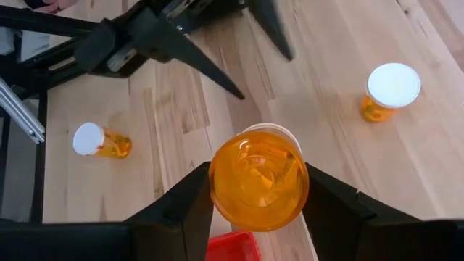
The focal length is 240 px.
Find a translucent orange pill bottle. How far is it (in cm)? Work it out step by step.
Position in the image: (258, 171)
Edges: (242, 133), (274, 229)
Size in pixels = sqrt((274 - 242)**2 + (229 - 133)**2) = 101 px
True size ~ 3.8 cm
Distance from the camera = focal length * true size / size in pixels = 240 * 3.8 / 101 = 9.0 cm
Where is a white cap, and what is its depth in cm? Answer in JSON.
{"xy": [394, 83], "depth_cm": 22.5}
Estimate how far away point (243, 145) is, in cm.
9.4
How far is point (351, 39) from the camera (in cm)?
31.6
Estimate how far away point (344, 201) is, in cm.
6.9
